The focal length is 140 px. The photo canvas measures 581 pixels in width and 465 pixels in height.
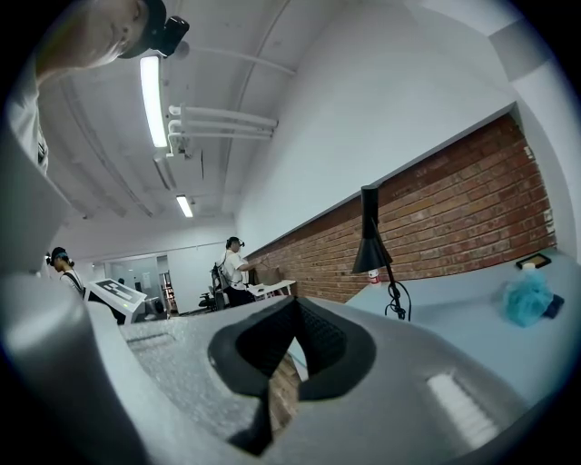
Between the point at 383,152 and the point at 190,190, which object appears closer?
the point at 383,152

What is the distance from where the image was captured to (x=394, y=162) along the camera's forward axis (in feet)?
1.960

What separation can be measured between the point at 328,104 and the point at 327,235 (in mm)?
1139

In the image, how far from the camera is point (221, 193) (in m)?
3.286

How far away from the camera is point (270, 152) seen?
1.731m

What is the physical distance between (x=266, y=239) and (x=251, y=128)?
5.388ft

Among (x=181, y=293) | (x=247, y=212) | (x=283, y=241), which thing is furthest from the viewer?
(x=181, y=293)

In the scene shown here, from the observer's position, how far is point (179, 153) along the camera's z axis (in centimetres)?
137.9

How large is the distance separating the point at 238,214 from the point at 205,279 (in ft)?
7.584

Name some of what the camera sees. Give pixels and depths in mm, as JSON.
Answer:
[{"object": "lamp", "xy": [374, 251], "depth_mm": 357}]

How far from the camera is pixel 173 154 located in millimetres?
1346

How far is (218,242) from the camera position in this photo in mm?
4220

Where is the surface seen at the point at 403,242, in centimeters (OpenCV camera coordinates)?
(70.7, 8.1, 73.0)

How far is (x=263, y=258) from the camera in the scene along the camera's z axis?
114.61 inches

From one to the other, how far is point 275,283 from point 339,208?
1.698m

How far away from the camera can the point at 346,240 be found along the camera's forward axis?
111.4 centimetres

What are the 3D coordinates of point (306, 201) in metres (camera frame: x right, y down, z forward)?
(0.135, -0.274, 1.271)

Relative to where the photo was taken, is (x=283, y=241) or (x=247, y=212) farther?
(x=247, y=212)
